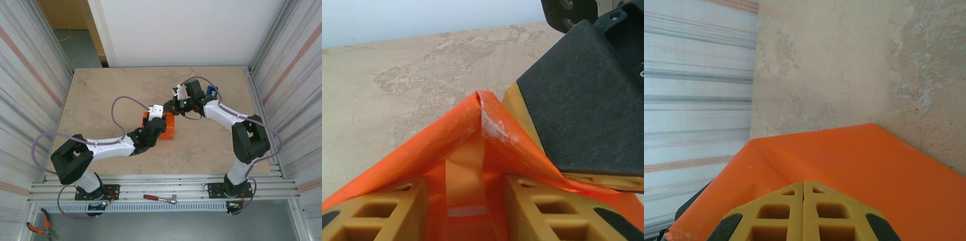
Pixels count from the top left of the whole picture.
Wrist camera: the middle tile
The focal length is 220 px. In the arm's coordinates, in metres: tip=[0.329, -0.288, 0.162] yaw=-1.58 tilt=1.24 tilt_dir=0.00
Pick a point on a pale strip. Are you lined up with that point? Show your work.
Pale strip: at (467, 211)
Where the gripper would land if lowered straight down: (464, 184)
Offset right in the image: about 0.002 m
Offset up in the image: about -0.007 m
Image right, in the arm's axes = (cos(yaw), sin(yaw)) = (cos(-1.58), sin(-1.58)) = (-0.009, -1.000)
Image up, in the arm's axes = (-sin(yaw), cos(yaw)) = (1.000, -0.009)
Move = offset right * image right + offset up * image up = 0.002 * (-0.009, -1.000) + (-0.007) * (1.000, -0.009) = (-0.007, -0.002) m
Target = tip + move = (0.329, -0.288) + (-0.007, -0.002) = (0.322, -0.290) m
Length of the move = sqrt((-0.007)^2 + (-0.002)^2) = 0.007 m
Lined up (within 0.02 m)? 0.007 < 0.02, so yes
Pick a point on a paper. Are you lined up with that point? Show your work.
Paper: at (420, 157)
Where the gripper would land if lowered straight down: (464, 184)
Offset right in the image: about -0.016 m
Offset up in the image: about 0.001 m
Image right, in the arm's axes = (cos(yaw), sin(yaw)) = (cos(-1.58), sin(-1.58)) = (-0.009, -1.000)
Image up, in the arm's axes = (-sin(yaw), cos(yaw)) = (1.000, -0.009)
Move = offset right * image right + offset up * image up = -0.016 * (-0.009, -1.000) + 0.001 * (1.000, -0.009) = (0.001, 0.016) m
Target = tip + move = (0.329, -0.288) + (0.001, 0.016) = (0.330, -0.272) m
Length of the move = sqrt(0.001^2 + 0.016^2) = 0.016 m
Lined up (within 0.02 m)? 0.016 < 0.02, so yes
